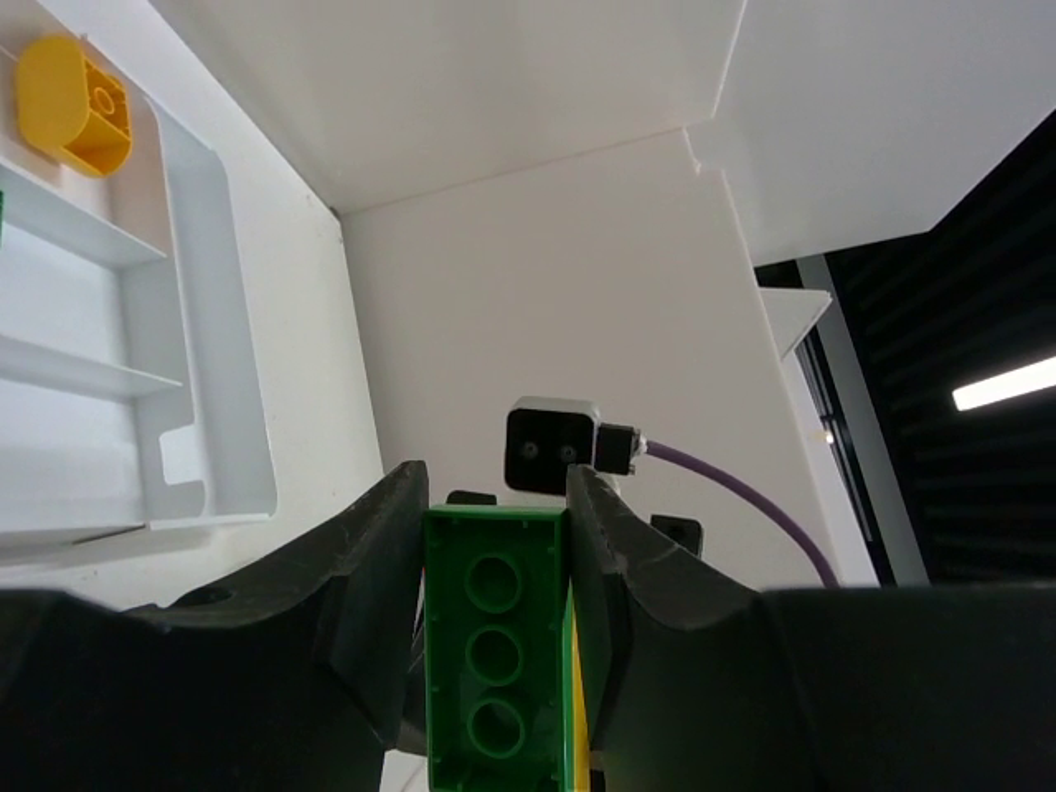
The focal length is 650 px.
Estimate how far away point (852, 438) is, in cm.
379.9
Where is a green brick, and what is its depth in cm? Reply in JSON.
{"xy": [497, 576], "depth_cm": 12.7}
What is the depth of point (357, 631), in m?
0.08
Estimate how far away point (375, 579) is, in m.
0.09
